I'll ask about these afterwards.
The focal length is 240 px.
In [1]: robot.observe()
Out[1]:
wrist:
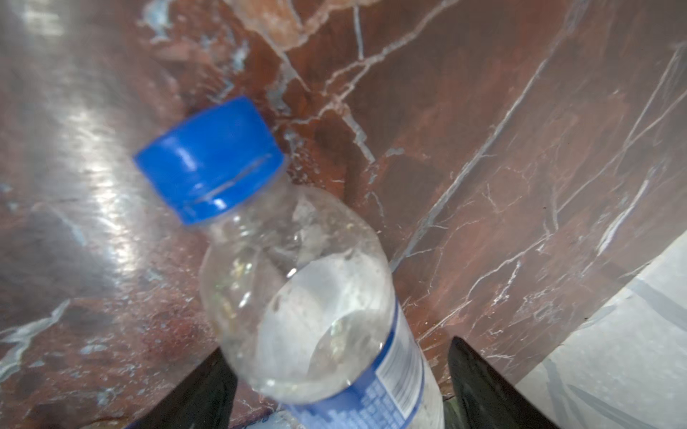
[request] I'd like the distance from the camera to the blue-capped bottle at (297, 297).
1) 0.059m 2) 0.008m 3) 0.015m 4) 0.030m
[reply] 1)
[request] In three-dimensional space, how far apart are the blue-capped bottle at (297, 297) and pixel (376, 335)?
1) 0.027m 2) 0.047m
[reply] 1)
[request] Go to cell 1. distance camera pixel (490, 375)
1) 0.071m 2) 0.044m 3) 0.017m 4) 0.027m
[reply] 1)
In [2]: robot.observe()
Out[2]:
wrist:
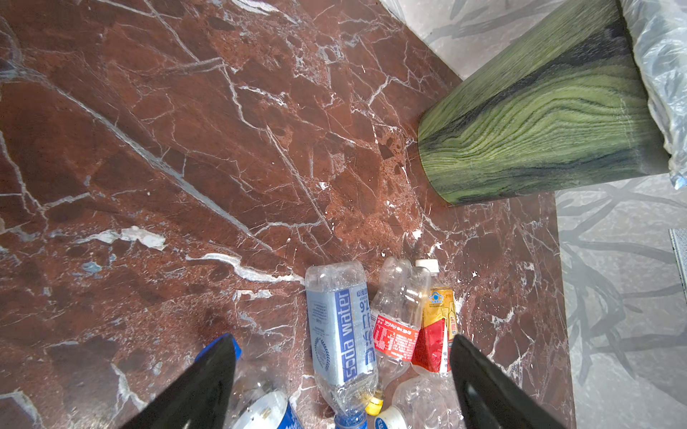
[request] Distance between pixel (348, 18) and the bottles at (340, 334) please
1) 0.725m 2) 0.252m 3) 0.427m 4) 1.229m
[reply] 3)
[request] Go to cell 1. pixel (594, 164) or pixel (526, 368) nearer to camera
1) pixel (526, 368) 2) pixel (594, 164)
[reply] 2)
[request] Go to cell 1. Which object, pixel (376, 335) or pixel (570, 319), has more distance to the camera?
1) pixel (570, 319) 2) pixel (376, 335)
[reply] 1)
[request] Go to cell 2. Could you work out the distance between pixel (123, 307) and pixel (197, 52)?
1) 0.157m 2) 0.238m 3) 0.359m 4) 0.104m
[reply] 2)
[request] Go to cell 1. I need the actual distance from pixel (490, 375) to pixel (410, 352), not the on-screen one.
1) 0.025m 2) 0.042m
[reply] 1)
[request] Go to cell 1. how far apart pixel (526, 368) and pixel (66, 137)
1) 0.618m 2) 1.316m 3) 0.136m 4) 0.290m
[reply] 1)
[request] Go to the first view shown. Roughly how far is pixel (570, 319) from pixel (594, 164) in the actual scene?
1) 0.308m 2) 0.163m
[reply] 1)
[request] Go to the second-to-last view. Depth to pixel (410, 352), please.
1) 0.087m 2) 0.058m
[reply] 1)
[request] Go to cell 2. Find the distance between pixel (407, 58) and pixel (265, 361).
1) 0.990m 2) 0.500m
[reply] 2)
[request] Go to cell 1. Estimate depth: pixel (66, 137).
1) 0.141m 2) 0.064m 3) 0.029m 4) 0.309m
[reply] 2)
